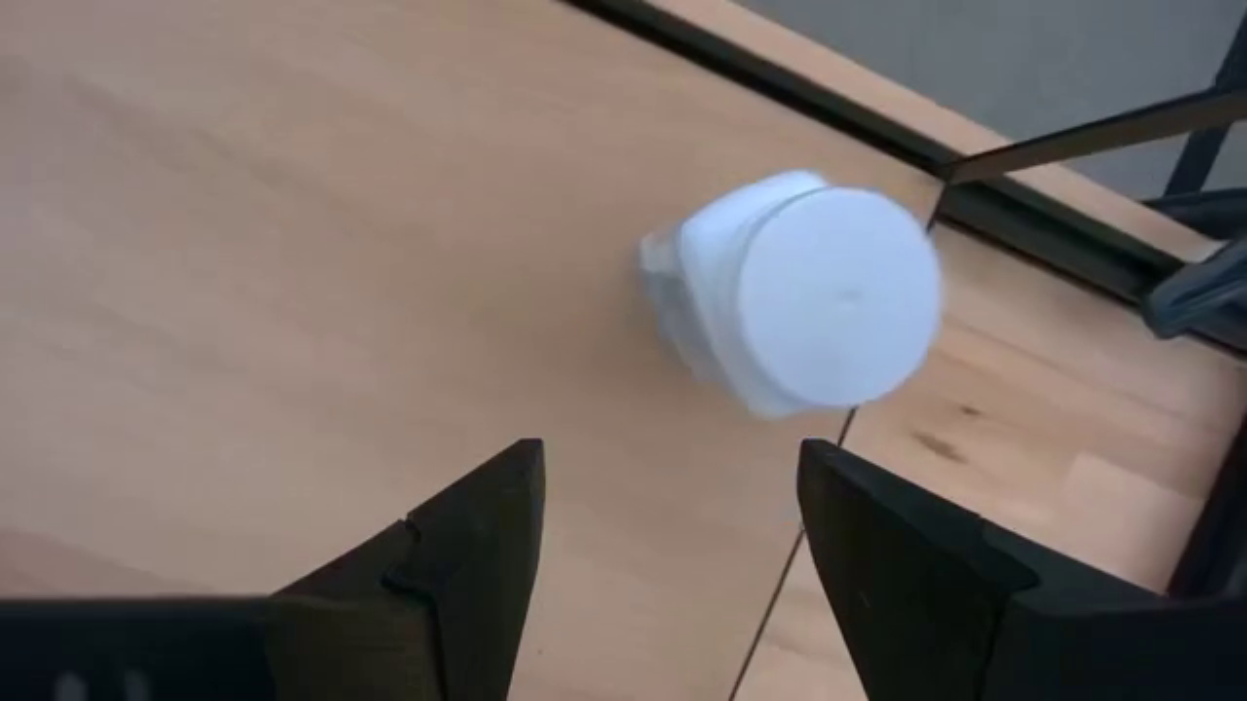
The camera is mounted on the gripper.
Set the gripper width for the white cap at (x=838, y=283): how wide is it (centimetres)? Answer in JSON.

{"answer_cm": 3.8}

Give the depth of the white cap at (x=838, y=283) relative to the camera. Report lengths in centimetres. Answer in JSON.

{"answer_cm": 11.0}

